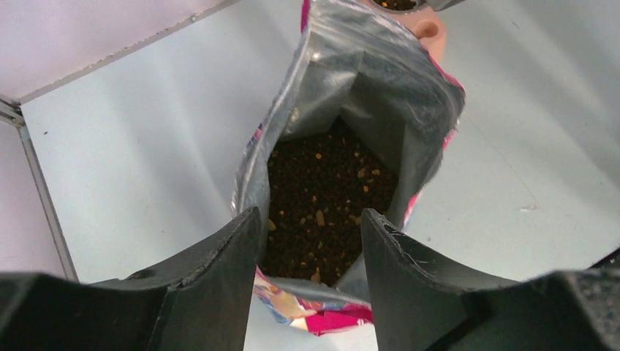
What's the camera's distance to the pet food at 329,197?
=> 42 cm.
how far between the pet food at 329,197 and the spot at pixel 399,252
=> 33 cm.
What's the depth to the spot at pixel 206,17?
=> 60 cm.
